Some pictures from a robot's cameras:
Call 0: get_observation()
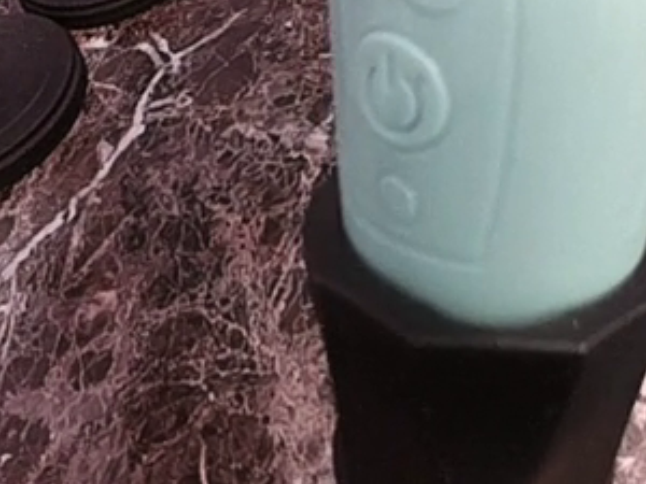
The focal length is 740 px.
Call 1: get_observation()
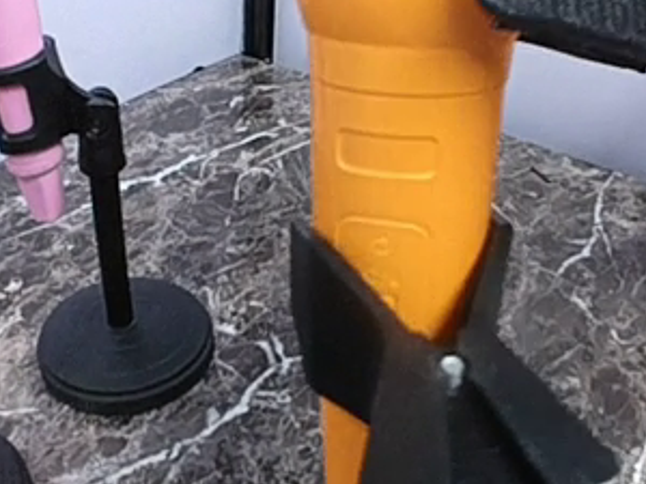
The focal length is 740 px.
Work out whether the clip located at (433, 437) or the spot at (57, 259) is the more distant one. the spot at (57, 259)
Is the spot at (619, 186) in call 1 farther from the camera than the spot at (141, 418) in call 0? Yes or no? yes
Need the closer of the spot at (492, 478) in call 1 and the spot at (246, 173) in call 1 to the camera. the spot at (492, 478) in call 1
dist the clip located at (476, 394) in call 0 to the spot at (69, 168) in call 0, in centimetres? 29.2cm
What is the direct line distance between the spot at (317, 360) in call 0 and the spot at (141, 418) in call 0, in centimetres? 6.7cm
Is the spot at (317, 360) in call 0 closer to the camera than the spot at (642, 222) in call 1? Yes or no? yes
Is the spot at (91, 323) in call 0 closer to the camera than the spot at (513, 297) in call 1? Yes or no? yes
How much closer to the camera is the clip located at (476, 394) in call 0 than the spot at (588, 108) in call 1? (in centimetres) 67.1cm
